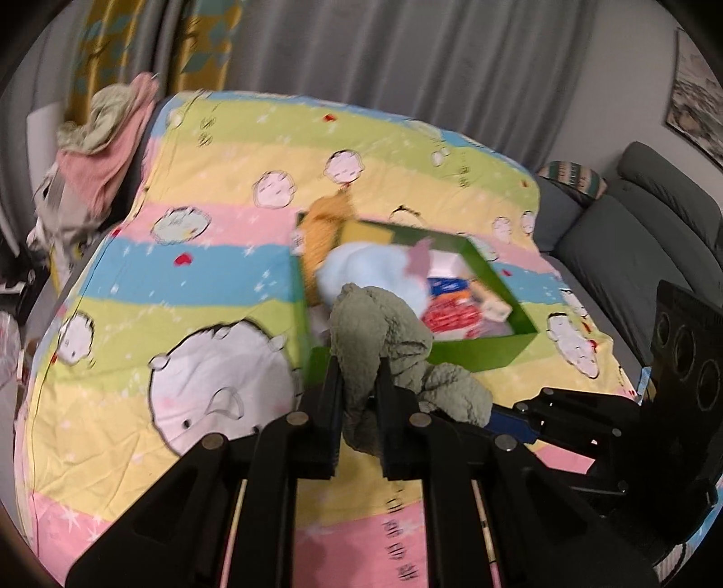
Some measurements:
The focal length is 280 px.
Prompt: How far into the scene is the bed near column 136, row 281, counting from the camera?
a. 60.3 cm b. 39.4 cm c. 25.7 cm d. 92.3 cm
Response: c.

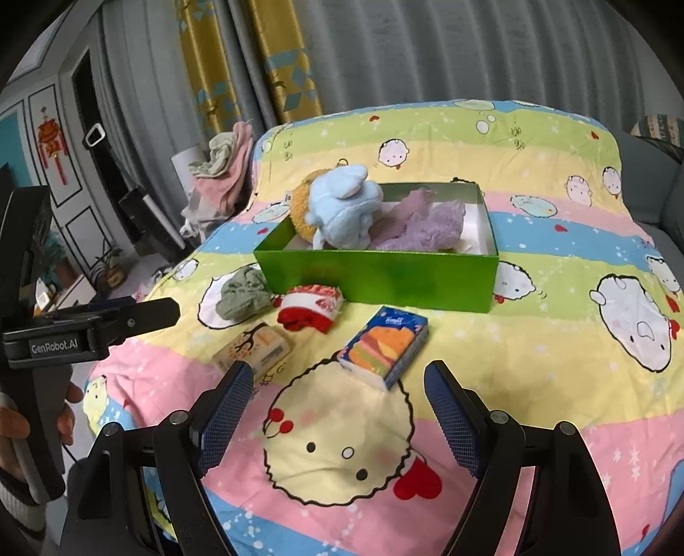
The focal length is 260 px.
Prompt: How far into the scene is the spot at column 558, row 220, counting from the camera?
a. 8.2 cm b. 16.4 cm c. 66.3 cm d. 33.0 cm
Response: d.

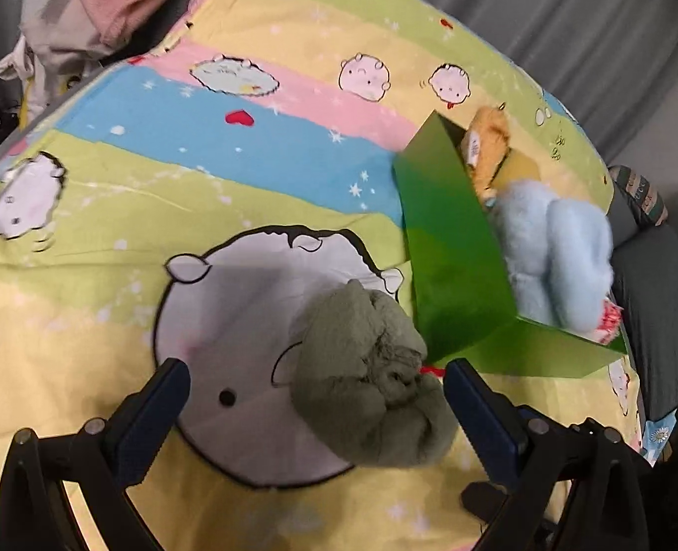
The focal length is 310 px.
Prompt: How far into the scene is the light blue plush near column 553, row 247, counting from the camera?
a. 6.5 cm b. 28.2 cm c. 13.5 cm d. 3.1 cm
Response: c.

